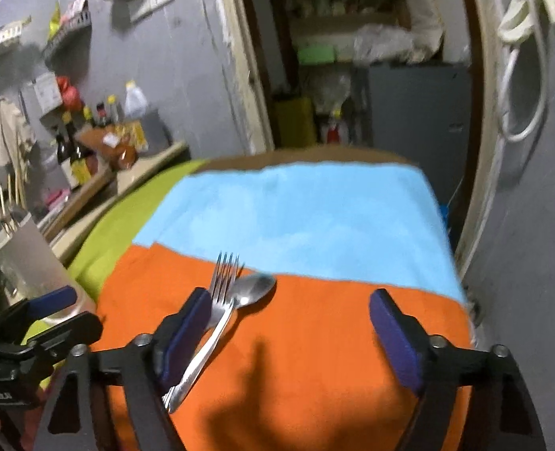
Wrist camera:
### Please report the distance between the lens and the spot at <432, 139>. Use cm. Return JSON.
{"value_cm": 83.7}

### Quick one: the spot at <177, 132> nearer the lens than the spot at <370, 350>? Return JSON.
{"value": false}

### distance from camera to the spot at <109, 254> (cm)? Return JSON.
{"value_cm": 27.0}

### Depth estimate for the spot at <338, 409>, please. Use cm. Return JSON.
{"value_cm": 10.7}

